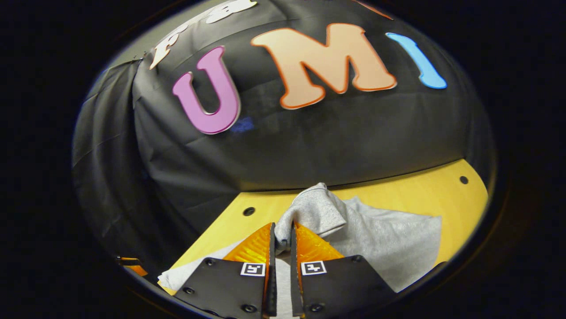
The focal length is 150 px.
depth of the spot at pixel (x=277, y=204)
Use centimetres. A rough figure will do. The camera is 51 centimetres from the spot at pixel (x=277, y=204).
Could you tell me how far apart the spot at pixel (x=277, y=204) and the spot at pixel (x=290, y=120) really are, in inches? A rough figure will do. ~14 inches
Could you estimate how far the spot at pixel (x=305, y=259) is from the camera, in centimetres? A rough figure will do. The camera is 7 centimetres from the spot at pixel (x=305, y=259).
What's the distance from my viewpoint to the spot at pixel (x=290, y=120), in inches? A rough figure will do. That's 18 inches.
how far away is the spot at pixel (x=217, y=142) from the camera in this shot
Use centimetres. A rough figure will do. Depth: 55 centimetres.
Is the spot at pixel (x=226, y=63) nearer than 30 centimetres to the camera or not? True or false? False.
